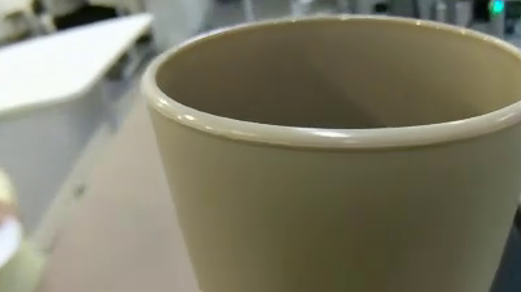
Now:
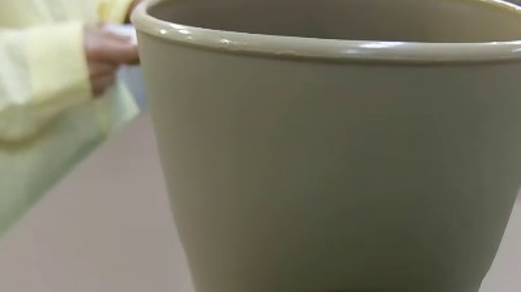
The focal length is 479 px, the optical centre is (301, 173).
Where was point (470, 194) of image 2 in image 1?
on the gripper
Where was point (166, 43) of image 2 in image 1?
on the gripper
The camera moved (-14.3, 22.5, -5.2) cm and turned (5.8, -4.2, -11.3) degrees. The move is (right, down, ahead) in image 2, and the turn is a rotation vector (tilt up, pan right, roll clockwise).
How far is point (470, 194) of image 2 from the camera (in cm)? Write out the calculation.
Match in image 1: it moves with the camera, so can't triangulate
Depth by eye ≈ 6.8 cm
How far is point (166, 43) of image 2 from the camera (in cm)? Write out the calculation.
Match in image 1: it moves with the camera, so can't triangulate
Depth by eye ≈ 6.2 cm
